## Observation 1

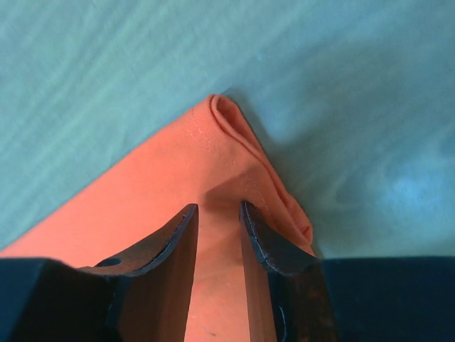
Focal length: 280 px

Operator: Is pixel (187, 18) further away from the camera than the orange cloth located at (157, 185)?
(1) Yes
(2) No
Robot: 2
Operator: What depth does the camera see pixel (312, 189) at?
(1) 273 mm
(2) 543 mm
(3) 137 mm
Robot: 3
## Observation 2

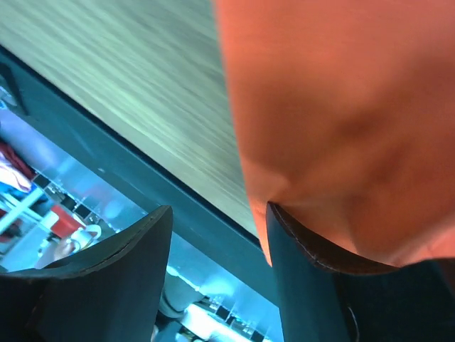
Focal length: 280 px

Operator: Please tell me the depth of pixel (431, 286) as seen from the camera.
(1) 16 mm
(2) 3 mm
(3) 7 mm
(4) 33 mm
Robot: 4
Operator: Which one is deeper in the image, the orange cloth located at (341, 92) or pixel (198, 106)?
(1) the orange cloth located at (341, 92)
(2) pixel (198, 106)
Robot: 2
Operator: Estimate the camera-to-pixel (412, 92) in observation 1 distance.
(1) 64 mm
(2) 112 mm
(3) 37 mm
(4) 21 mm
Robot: 2
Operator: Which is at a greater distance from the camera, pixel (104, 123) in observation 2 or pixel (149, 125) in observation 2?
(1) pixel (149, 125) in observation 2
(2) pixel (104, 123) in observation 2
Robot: 2
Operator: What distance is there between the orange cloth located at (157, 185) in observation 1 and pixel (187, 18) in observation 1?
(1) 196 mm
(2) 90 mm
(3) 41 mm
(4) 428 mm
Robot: 2
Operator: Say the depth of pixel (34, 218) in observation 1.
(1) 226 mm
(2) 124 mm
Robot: 1
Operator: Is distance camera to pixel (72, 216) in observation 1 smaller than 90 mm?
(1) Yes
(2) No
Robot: 2
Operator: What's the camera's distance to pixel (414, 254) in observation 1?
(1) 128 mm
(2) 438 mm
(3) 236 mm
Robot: 1
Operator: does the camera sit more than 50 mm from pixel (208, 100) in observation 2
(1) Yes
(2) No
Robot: 1
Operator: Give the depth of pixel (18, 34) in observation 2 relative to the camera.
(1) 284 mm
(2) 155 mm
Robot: 2
